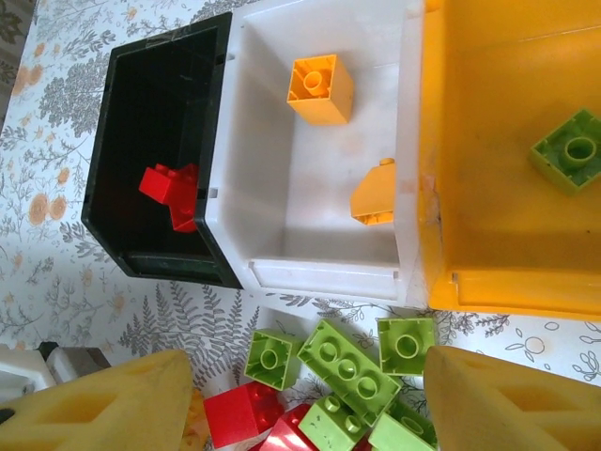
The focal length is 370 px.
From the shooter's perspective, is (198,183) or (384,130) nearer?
(198,183)

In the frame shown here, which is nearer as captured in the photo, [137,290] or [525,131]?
[525,131]

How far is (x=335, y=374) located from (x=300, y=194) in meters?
0.128

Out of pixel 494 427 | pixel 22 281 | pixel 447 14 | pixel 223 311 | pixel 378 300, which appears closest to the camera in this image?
pixel 494 427

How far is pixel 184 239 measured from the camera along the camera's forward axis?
0.321 m

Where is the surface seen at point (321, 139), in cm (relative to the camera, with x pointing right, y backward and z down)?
(1.4, -27.8, -6.5)

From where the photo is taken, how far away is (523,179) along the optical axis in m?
0.211

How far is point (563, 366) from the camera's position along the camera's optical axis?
19.2 cm

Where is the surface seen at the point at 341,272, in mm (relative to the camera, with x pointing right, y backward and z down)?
(22, -213, 27)

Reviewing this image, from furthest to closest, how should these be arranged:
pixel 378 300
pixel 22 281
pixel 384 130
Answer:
pixel 22 281
pixel 384 130
pixel 378 300

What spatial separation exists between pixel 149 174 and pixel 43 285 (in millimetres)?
246

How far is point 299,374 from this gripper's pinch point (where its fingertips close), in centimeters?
17.7

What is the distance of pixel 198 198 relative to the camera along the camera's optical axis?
0.222 meters

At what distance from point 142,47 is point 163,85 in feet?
0.140

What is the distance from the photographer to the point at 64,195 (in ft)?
1.383

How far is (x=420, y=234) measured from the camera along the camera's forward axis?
16.6 cm

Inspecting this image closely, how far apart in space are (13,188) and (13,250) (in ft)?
0.283

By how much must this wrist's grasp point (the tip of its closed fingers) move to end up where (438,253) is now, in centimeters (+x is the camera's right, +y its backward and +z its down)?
(6.1, -7.6, -2.3)

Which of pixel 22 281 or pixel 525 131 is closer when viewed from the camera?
pixel 525 131

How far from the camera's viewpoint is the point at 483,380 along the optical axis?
7.1 centimetres

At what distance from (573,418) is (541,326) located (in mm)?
168

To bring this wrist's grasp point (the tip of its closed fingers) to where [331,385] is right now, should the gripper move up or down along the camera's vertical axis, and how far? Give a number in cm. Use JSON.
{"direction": "down", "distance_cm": 6.6}

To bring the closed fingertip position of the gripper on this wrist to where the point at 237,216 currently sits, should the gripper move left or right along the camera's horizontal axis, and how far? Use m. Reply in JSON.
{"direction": "left", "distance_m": 0.042}

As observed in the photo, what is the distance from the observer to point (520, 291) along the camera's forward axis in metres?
0.171

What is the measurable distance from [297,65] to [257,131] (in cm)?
5.3

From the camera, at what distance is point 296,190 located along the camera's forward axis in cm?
28.0

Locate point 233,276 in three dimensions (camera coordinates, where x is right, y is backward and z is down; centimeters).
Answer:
(-4.7, -24.6, 3.4)
